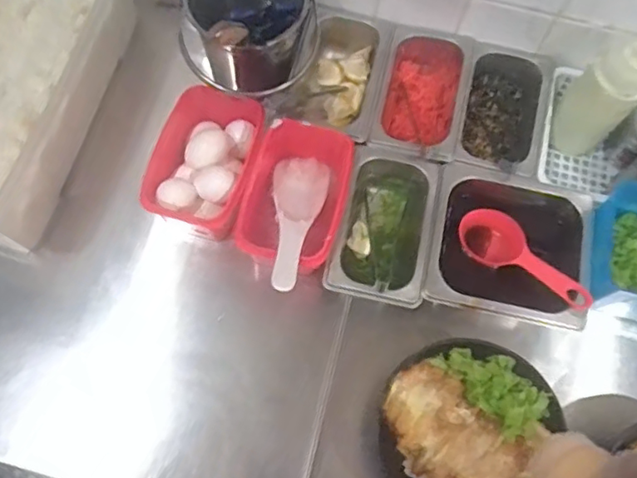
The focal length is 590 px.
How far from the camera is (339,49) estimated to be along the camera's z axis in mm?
797

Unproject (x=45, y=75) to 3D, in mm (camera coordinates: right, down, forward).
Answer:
(-298, -178, 642)

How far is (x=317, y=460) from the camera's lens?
62.3 centimetres

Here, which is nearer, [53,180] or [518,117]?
[53,180]

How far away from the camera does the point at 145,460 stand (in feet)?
2.046

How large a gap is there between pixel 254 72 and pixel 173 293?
0.287 meters

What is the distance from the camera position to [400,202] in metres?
0.699

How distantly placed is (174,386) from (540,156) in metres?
0.493

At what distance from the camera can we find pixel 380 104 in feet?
2.290

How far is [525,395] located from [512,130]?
339 millimetres

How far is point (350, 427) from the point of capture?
25.58 inches

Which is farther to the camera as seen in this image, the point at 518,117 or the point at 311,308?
the point at 518,117

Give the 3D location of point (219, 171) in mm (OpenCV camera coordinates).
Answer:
(-111, -77, 665)

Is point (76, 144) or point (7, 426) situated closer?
point (7, 426)

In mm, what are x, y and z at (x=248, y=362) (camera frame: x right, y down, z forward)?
(-79, 140, 666)

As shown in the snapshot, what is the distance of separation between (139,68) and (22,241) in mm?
299

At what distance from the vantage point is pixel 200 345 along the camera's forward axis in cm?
67.4

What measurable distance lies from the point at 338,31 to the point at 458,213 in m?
0.304

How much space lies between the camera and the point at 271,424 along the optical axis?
2.104 ft

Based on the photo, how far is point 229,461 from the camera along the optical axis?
62.6 centimetres

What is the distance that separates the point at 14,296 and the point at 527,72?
2.176ft
